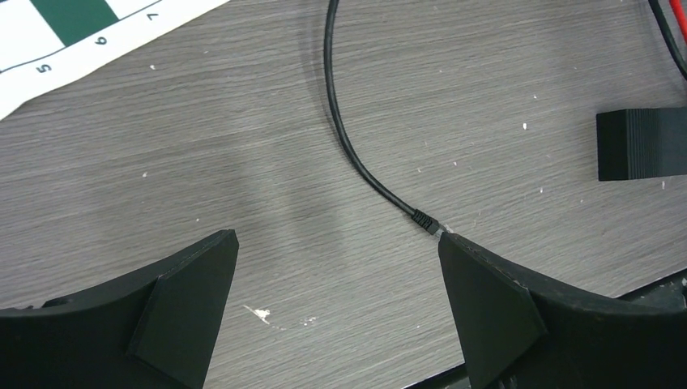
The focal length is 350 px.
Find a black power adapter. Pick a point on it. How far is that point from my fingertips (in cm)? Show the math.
Where the fingertips would meet: at (335, 238), depth ≈ 14.9 cm
Black power adapter: at (640, 134), depth ≈ 32.0 cm
Ahead = object depth − fingertip depth = 32.0 − 14.9 = 17.1 cm
Right of the fingertips ≈ 27.7 cm
Down from the fingertips ≈ -7.5 cm
Total distance = √(ahead² + right² + down²) = √(17.1² + 27.7² + (-7.5)²) = 33.4 cm
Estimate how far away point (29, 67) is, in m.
0.215
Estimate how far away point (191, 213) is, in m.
0.243
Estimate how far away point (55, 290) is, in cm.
22.3
